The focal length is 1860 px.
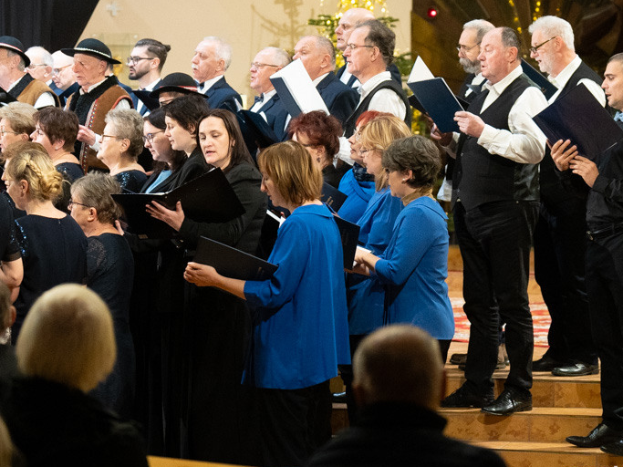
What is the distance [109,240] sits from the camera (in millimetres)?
7379

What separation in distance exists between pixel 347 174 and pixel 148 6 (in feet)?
43.0

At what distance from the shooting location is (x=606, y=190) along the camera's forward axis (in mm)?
7869

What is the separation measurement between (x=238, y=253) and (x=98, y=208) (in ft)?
4.29

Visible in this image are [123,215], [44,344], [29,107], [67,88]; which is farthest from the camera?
[67,88]

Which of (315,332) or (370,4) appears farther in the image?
(370,4)

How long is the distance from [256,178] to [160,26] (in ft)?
47.3

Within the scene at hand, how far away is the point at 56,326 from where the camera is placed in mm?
3737

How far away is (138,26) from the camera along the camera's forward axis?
21772 mm

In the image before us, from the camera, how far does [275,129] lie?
10945mm

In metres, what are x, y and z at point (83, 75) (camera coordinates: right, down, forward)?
(-1.39, -0.97, 11.36)

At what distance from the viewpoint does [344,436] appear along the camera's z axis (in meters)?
3.28

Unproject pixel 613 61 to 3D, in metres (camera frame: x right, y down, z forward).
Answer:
(1.29, -0.73, 7.94)

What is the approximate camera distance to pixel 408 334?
134 inches

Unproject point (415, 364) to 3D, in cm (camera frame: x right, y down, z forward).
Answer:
(19, 24, 335)

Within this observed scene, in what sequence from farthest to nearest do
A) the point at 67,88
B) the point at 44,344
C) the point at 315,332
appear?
the point at 67,88, the point at 315,332, the point at 44,344

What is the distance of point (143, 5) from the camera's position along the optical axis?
2180 cm

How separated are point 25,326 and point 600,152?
4.36m

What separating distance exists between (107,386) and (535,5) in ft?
40.2

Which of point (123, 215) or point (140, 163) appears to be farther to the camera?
point (140, 163)

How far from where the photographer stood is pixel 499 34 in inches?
336

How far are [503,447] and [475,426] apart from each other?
0.25 metres

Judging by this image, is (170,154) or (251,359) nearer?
(251,359)
